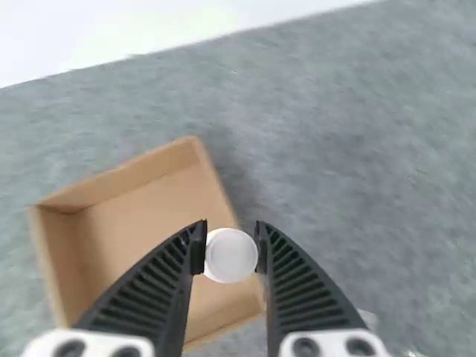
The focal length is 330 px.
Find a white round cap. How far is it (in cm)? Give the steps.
Pixel: (232, 251)
Edge pixels: (229, 282), (234, 229)
Size in pixels = sqrt((234 - 229)^2 + (282 - 229)^2) = 53 px
Actual size: about 2.0 cm
Distance = focal length * actual size / size in pixels = 330 * 2.0 / 53 = 12.5 cm
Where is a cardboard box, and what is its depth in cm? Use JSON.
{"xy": [93, 228], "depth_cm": 35.2}
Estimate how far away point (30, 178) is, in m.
0.38
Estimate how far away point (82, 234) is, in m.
0.35
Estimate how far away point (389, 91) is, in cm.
34.3
